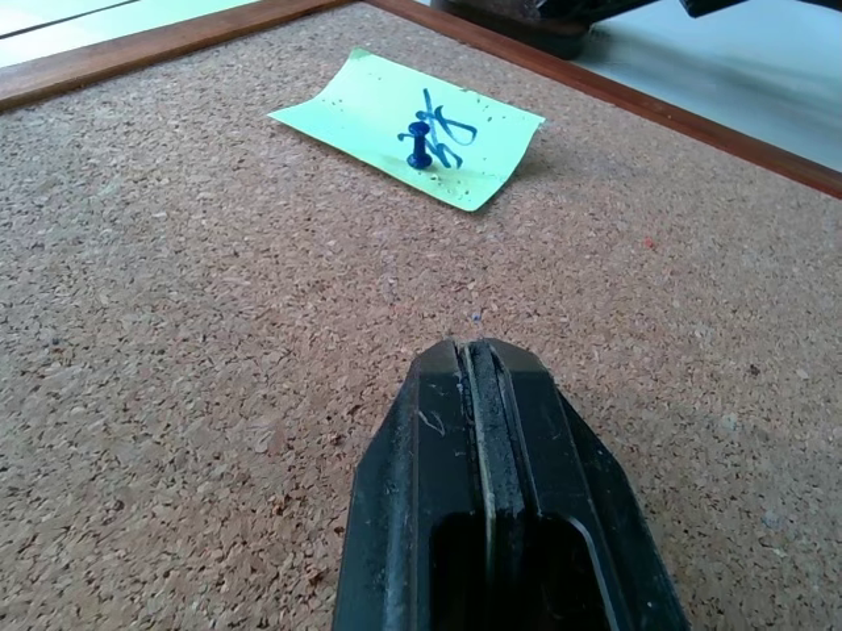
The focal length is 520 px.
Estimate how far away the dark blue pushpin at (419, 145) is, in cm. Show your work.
Real size ≈ 1.5 cm
Endpoints: (419, 121), (419, 168)
Size in the image = 168 - 121 = 47 px
Distance = focal length · real size / size in the image = 520 · 1.5 / 47 = 16.6 cm
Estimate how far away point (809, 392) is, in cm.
12.8
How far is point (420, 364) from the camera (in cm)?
8.8
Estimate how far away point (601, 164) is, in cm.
18.4
